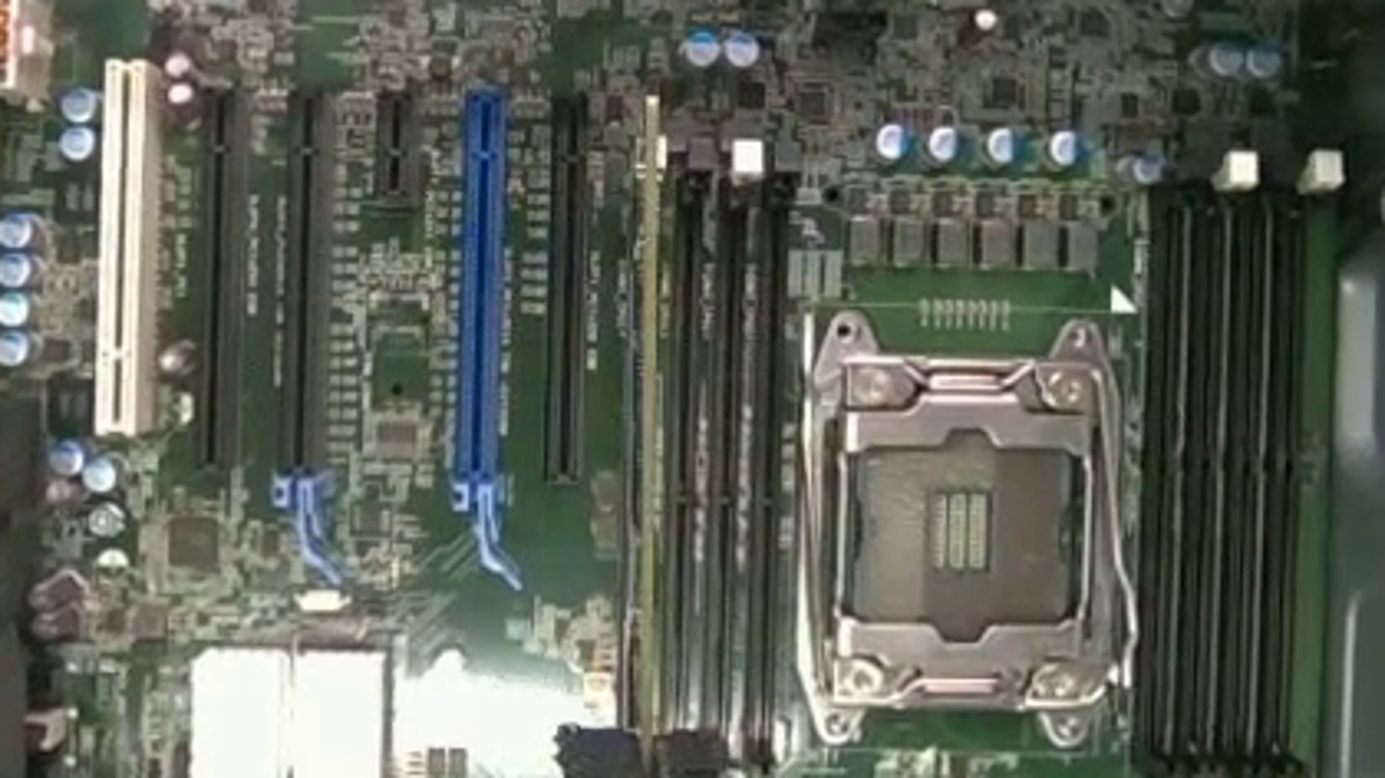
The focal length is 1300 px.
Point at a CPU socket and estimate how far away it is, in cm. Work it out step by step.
Location: (961, 562)
Edge pixels: (964, 705), (969, 359)
Size in pixels = √((969 - 964)² + (705 - 359)²) = 346 px
True size ≈ 8.2 cm
Depth = focal length × true size / size in pixels = 1300 × 8.2 / 346 = 30.8 cm
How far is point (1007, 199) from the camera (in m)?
0.311
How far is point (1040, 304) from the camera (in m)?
0.311
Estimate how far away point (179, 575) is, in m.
0.309
